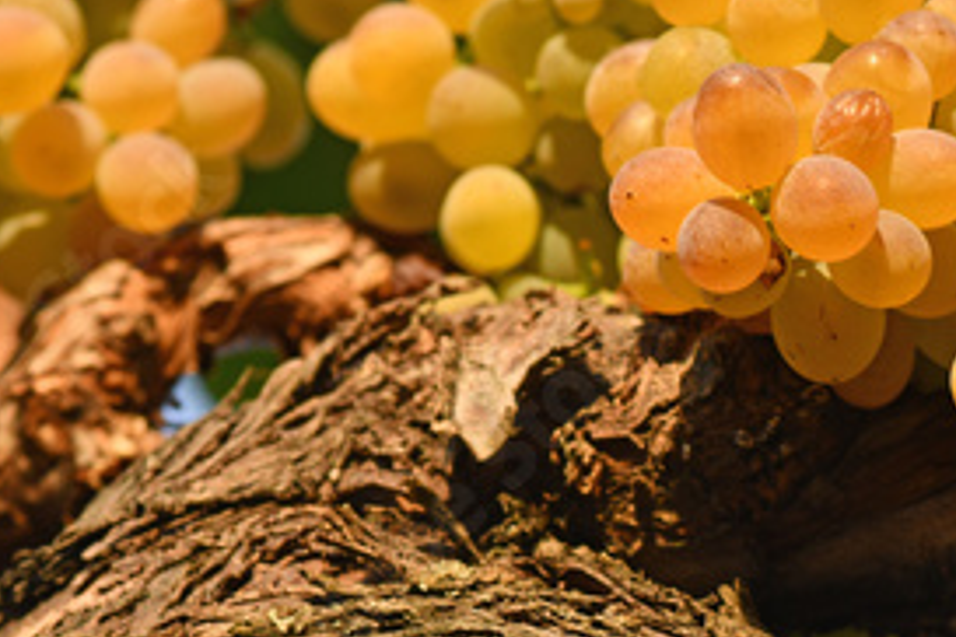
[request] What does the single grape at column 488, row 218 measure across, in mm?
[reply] 15 millimeters.
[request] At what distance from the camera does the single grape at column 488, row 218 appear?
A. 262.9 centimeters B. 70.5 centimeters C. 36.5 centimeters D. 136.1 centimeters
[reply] C
